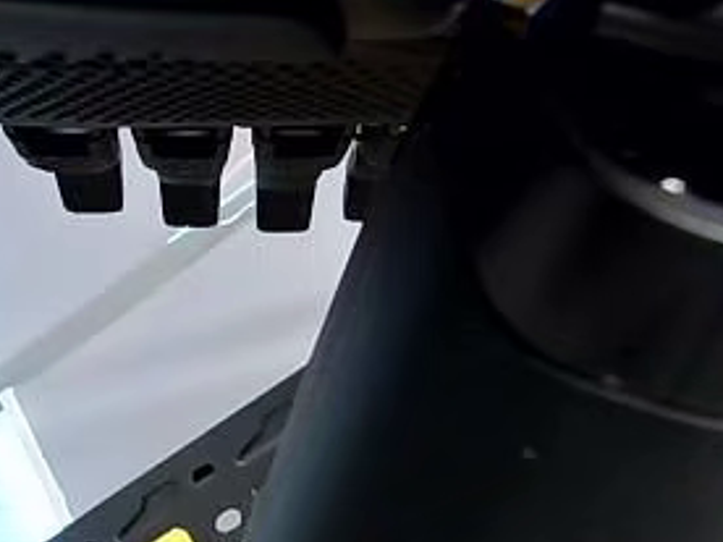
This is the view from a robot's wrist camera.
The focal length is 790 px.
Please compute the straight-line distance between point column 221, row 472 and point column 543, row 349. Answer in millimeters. 270 mm
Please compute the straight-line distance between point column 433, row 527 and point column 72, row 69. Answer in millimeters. 46 mm
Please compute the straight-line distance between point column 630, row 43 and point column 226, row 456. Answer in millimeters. 276 mm
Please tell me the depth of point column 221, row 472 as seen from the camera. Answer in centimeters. 30.5 cm
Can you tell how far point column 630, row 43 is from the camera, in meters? 0.054 m
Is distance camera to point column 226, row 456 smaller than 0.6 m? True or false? true
